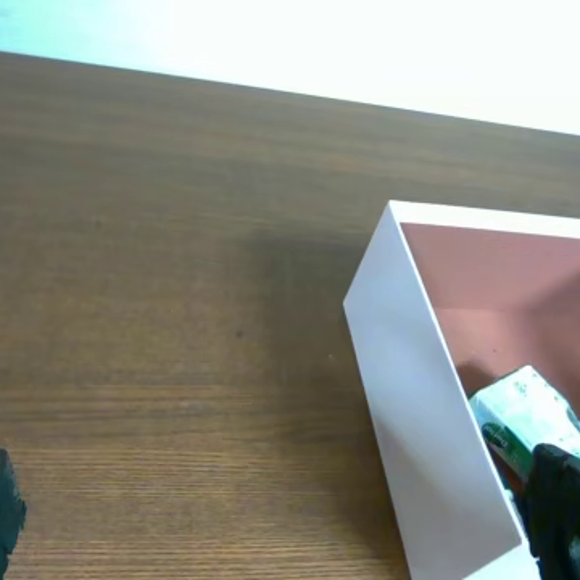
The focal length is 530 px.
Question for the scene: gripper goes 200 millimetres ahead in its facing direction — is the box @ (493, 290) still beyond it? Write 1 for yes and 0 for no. 1
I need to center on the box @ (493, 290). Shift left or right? Right.
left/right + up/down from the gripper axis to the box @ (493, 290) Right: 156 millimetres, then down: 92 millimetres.
